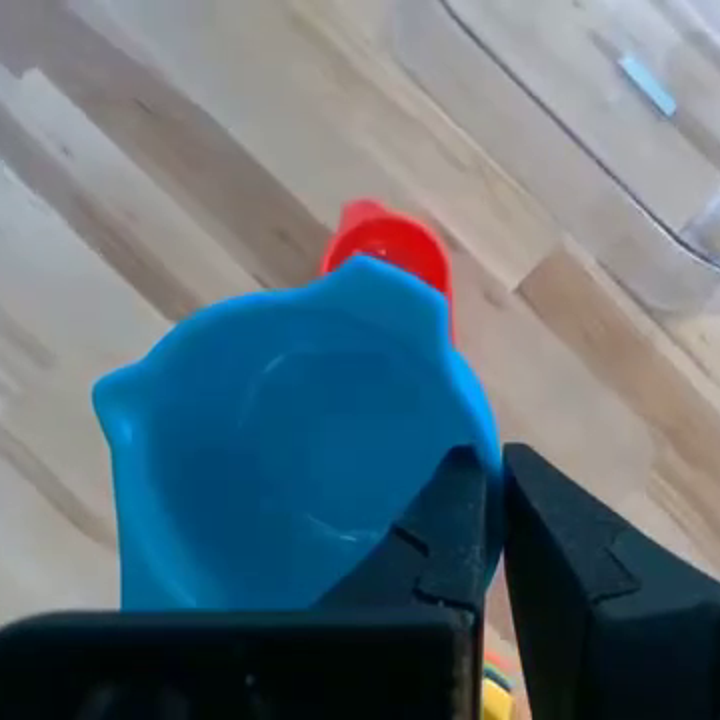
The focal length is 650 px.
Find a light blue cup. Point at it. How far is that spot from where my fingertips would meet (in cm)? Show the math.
Where the fingertips would meet: at (493, 472), depth ~ 10.9 cm
Light blue cup: at (285, 421), depth ~ 12.7 cm
Forward = object depth - fingertip depth = 12.7 - 10.9 = 1.8 cm
Right of the fingertips ~ -3.9 cm
Down from the fingertips ~ -0.7 cm
Distance = sqrt(forward**2 + right**2 + down**2) = sqrt(1.8**2 + (-3.9)**2 + (-0.7)**2) = 4.4 cm
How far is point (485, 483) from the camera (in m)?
0.089
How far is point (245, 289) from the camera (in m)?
0.325
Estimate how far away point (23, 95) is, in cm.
31.7
